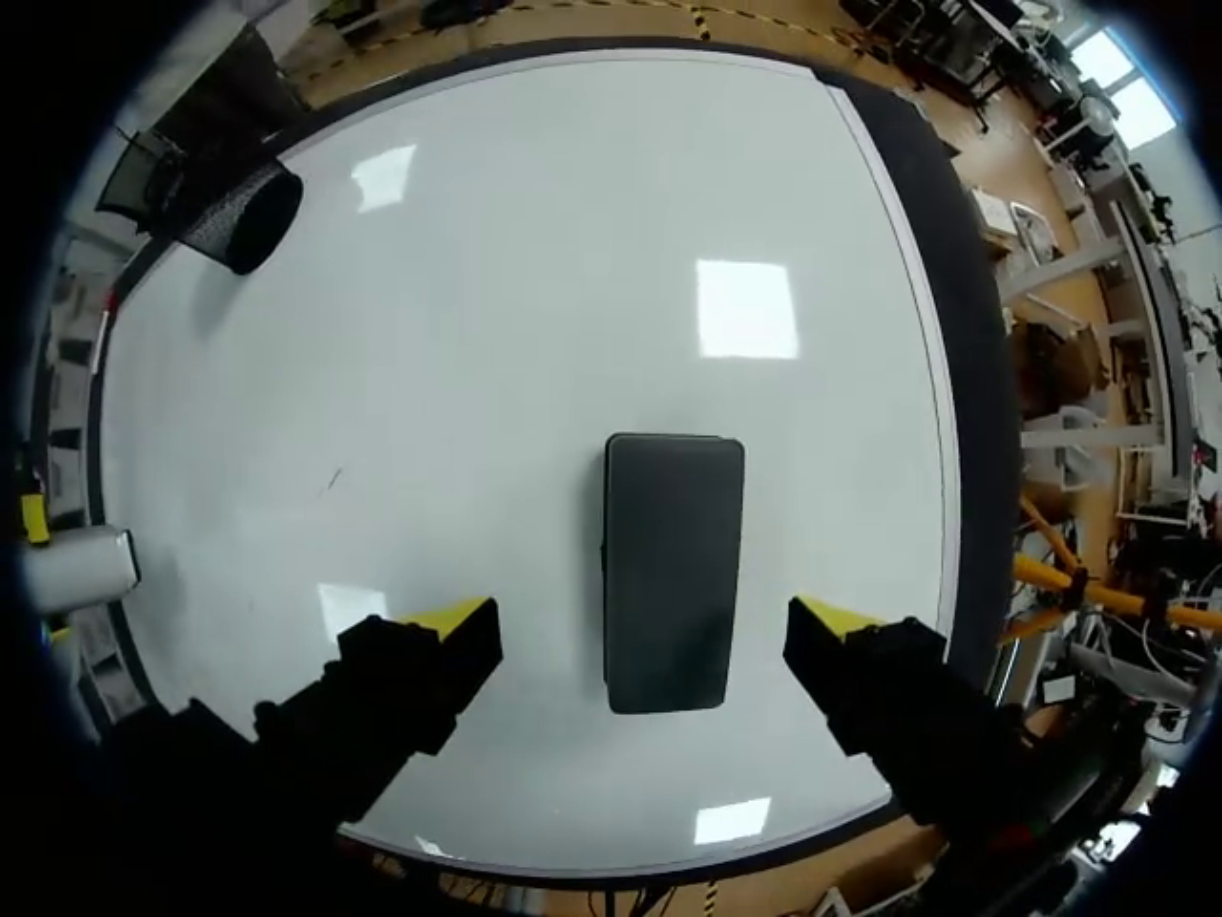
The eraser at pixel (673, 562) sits 13.4 cm from the camera.
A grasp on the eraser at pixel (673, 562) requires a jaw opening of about 4.7 cm.
